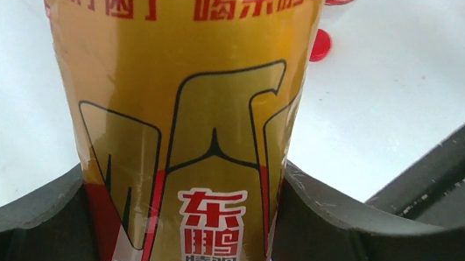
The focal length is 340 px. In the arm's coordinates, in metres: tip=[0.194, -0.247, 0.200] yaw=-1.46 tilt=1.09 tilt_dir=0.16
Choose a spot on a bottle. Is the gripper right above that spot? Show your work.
Bottle: at (183, 5)
Spot straight below the gripper: (188, 156)
Offset right in the picture ≈ 0.009 m
Offset up in the picture ≈ 0.017 m
Picture right, in the arm's axes = (cos(yaw), sin(yaw)) = (cos(-1.46), sin(-1.46)) = (0.111, -0.994)
Picture up, in the arm's axes = (-sin(yaw), cos(yaw)) = (0.994, 0.111)
Move = offset right · picture right + offset up · picture up = 0.009 · (0.111, -0.994) + 0.017 · (0.994, 0.111) = (0.018, -0.007) m
New position = tip + move = (0.194, -0.247) + (0.018, -0.007) = (0.212, -0.254) m
Distance to move = √(0.018² + (-0.007)²) = 0.019 m
Lined up (within 0.02 m)? 0.019 < 0.02, so yes
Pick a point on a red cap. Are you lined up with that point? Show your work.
Red cap: at (323, 42)
Spot straight below the gripper: (188, 156)
Offset right in the picture ≈ 0.113 m
Offset up in the picture ≈ 0.123 m
Picture right, in the arm's axes = (cos(yaw), sin(yaw)) = (cos(-1.46), sin(-1.46)) = (0.111, -0.994)
Picture up, in the arm's axes = (-sin(yaw), cos(yaw)) = (0.994, 0.111)
Move = offset right · picture right + offset up · picture up = 0.113 · (0.111, -0.994) + 0.123 · (0.994, 0.111) = (0.135, -0.099) m
New position = tip + move = (0.194, -0.247) + (0.135, -0.099) = (0.329, -0.346) m
Distance to move = √(0.135² + (-0.099)²) = 0.167 m
Lined up (within 0.02 m)? 0.167 ≥ 0.02, so no
